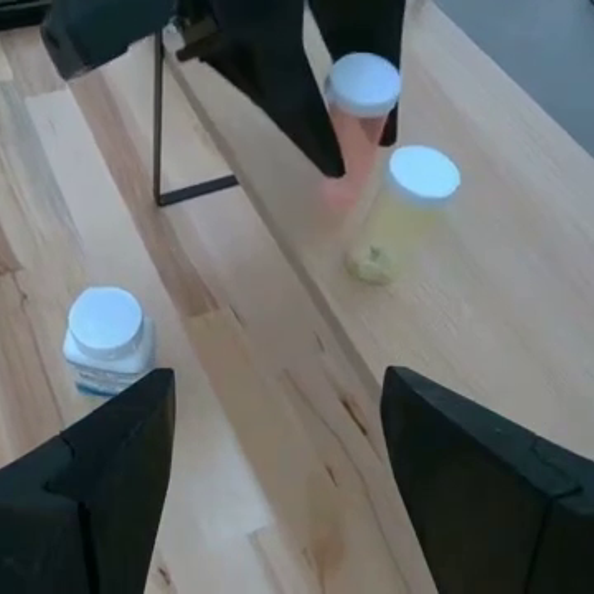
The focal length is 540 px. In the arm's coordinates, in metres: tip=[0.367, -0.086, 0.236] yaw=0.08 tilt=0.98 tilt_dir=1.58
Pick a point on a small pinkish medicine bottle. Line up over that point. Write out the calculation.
Small pinkish medicine bottle: pixel (362, 89)
Going straight down, the gripper lands at: (215, 581)
Offset right in the image ≈ 0.038 m
Offset up in the image ≈ 0.135 m
Image right, in the arm's axes = (cos(yaw), sin(yaw)) = (cos(0.08), sin(0.08)) = (0.997, 0.080)
Image up, in the arm's axes = (-sin(yaw), cos(yaw)) = (-0.080, 0.997)
Move = offset right × image right + offset up × image up = 0.038 × (0.997, 0.080) + 0.135 × (-0.080, 0.997) = (0.027, 0.138) m
Target = tip + move = (0.367, -0.086) + (0.027, 0.138) = (0.394, 0.052) m
Distance to move = √(0.027² + 0.138²) = 0.141 m
Lined up to begin with (within 0.02 m)? 0.141 ≥ 0.02, so no
